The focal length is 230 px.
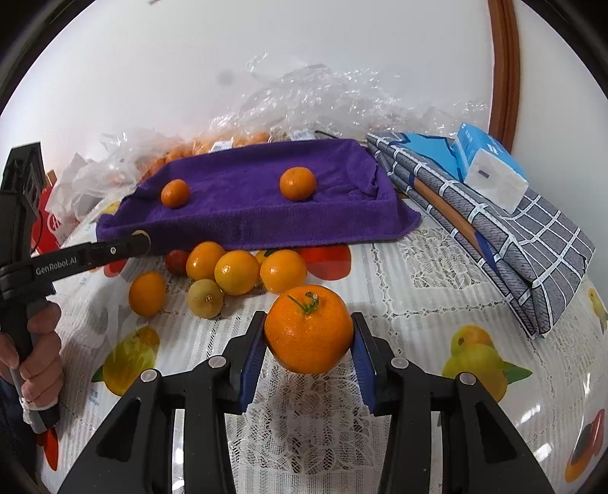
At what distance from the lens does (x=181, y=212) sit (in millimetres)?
265

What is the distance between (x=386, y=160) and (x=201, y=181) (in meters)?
0.280

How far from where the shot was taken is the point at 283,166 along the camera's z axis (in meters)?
0.338

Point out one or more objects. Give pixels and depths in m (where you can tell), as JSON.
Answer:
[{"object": "towel", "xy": [266, 197], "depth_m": 0.269}, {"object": "greenish fruit", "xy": [205, 298], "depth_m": 0.146}, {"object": "folded grey checked cloth", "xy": [493, 228], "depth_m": 0.148}, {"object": "tissue pack", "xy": [489, 171], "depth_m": 0.202}, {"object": "fruit-print lace tablecloth", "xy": [417, 274]}]

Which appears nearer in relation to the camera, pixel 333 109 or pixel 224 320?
pixel 224 320

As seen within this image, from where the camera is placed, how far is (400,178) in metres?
0.266

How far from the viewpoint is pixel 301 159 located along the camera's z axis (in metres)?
0.344

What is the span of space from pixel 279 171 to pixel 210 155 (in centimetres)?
13.1

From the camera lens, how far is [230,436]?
97mm

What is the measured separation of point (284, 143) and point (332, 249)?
0.230 metres

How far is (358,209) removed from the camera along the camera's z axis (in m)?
0.189

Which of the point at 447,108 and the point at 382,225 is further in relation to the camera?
the point at 447,108

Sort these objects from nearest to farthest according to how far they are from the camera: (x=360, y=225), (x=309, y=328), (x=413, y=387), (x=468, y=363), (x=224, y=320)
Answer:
(x=413, y=387) < (x=309, y=328) < (x=468, y=363) < (x=224, y=320) < (x=360, y=225)

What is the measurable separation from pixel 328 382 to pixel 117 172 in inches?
18.75

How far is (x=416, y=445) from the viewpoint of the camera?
40mm

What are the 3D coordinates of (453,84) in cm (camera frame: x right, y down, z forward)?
(33.8, -40.5, 34.8)

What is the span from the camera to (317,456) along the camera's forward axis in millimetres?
87

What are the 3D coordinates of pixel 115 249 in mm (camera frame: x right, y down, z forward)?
(-147, -7, 134)
